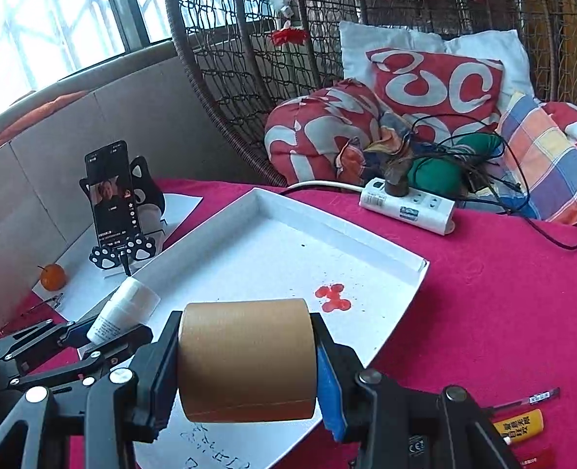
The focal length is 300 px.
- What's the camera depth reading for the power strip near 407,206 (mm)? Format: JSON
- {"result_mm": 357}
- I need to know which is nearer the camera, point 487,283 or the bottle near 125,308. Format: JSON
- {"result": "bottle near 125,308"}
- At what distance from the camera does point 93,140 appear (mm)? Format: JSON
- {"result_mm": 462}
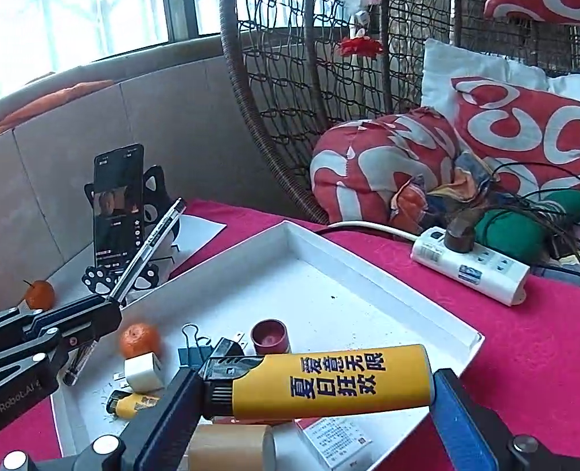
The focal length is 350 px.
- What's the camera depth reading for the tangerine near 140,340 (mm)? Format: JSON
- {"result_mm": 290}
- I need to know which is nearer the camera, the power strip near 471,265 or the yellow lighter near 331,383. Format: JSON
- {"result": "yellow lighter"}
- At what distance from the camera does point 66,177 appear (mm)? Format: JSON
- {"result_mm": 461}
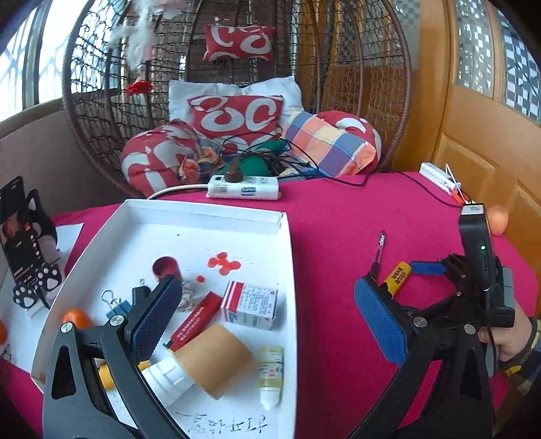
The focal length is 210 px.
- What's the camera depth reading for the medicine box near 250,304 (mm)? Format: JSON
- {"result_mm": 176}
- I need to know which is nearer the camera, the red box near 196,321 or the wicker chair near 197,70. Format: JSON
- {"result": "red box"}
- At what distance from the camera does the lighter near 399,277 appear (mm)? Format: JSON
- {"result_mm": 228}
